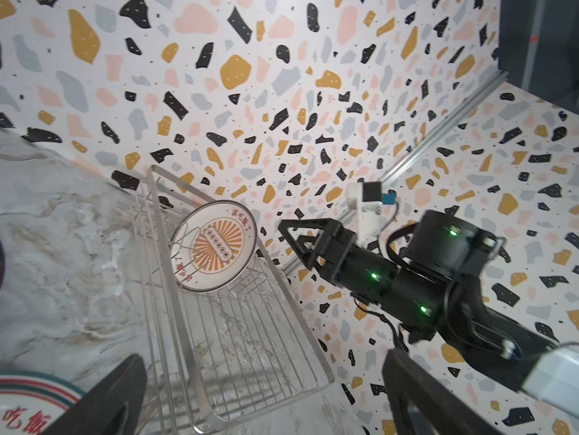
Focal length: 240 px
(1) Moving forward 4.4 inches along where it's aimed, does the hand stay short of the dish rack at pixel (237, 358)? Answer in JSON.
Solution: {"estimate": true}
(2) Moving forward 5 inches along where it's aimed, does the hand stay short of the plate at pixel (214, 239)? Answer in JSON.
Solution: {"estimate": true}
(3) What left-right shift would put the TCP in line with the dish rack in inches? A rough figure will do. Answer in JSON. Use signs: + is left.
Solution: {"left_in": 2}
(4) The plate at pixel (214, 239) - right of the hand or not? Answer in JSON.
Solution: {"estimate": false}
